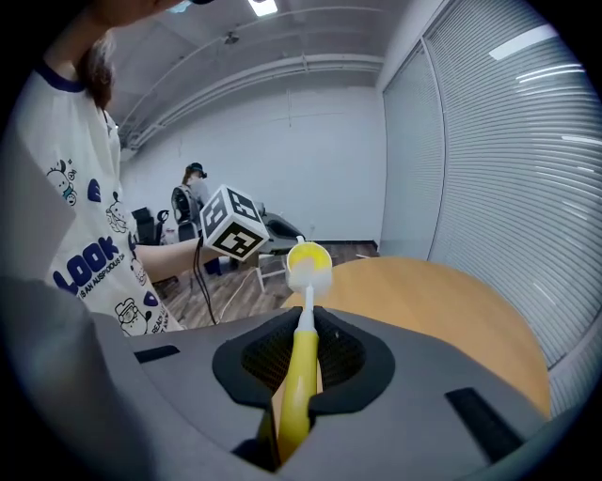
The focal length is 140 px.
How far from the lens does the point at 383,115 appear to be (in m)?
1.427

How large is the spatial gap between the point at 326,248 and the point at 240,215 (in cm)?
221.2

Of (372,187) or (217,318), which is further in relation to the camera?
(372,187)

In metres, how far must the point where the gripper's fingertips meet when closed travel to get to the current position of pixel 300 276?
0.058

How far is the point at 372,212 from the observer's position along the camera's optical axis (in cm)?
202.7

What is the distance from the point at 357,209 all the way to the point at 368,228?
351 millimetres

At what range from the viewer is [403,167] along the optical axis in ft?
4.014

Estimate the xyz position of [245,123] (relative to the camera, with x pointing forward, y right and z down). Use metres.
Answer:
(1.865, -1.032, -1.916)

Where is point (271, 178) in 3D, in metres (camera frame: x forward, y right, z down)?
(2.151, -0.577, -0.964)

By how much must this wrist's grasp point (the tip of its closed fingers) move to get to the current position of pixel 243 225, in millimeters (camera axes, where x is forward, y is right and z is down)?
(55, -70, -68)

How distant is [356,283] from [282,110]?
251.9cm

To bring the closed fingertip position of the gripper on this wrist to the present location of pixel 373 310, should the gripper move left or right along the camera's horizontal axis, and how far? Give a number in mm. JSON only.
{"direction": "right", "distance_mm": 217}

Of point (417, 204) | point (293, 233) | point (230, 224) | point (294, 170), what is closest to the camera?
point (230, 224)

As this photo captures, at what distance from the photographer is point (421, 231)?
1.006 meters

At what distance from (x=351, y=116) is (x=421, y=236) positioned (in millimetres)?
1839

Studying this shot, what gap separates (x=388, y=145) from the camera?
1.475 m

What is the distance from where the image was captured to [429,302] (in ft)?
1.256

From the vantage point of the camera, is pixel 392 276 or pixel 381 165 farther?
pixel 381 165

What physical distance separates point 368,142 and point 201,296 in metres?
2.970

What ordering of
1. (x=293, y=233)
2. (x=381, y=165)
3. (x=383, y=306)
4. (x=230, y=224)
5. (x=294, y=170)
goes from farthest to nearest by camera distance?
(x=294, y=170) → (x=381, y=165) → (x=383, y=306) → (x=293, y=233) → (x=230, y=224)

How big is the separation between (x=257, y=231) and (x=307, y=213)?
214.7 cm

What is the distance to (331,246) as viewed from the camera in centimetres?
237.4

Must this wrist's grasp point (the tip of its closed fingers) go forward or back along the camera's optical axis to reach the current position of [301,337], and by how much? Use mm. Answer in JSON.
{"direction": "back", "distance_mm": 24}

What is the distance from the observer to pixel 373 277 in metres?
0.547

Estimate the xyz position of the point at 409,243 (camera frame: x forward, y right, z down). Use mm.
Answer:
(1201, 988, 49)

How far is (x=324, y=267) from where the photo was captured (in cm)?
17.2

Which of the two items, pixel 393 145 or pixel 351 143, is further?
pixel 351 143
